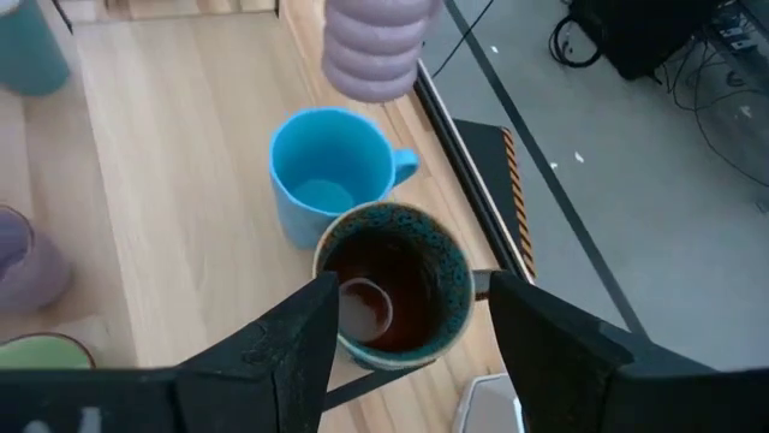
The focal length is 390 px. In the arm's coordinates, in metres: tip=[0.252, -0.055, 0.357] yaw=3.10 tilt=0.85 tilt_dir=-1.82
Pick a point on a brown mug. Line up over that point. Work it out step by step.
Brown mug: at (397, 289)
Where the gripper would land: (352, 348)
Offset right in the image ≈ 0.048 m
Offset up in the image ≈ 0.059 m
Image right, in the arm's axes = (cos(yaw), sin(yaw)) = (cos(3.10), sin(3.10)) = (-0.999, 0.042)
Image up, in the arm's axes = (-sin(yaw), cos(yaw)) = (-0.042, -0.999)
Move = offset right * image right + offset up * image up = 0.048 * (-0.999, 0.042) + 0.059 * (-0.042, -0.999) = (-0.050, -0.057) m
Target = tip + move = (0.252, -0.055) + (-0.050, -0.057) = (0.202, -0.112) m
Length of the move = sqrt((-0.050)^2 + (-0.057)^2) = 0.076 m
Lined up already (within 0.02 m)? 0.076 >= 0.02, so no
